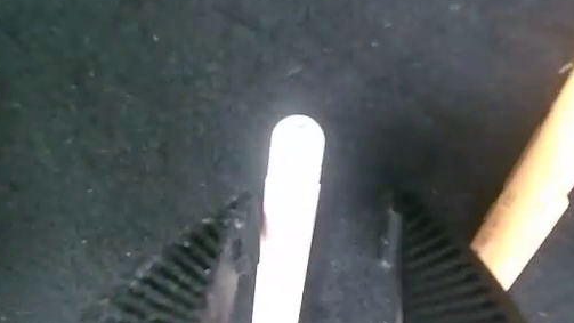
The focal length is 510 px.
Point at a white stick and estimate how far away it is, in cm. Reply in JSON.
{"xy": [298, 138], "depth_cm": 11.5}
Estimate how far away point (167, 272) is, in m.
0.101
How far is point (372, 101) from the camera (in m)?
0.110
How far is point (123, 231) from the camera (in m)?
0.135
